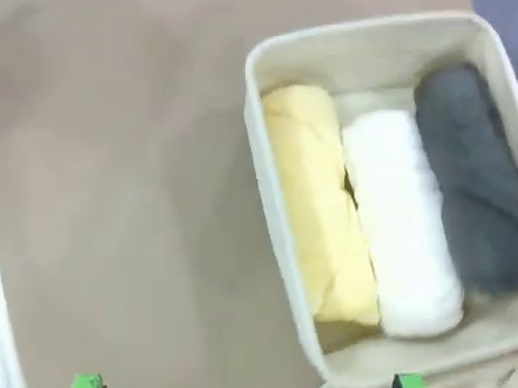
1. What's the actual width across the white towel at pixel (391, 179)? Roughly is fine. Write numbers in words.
Seven centimetres
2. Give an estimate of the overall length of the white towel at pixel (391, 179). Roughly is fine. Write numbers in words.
Twenty centimetres
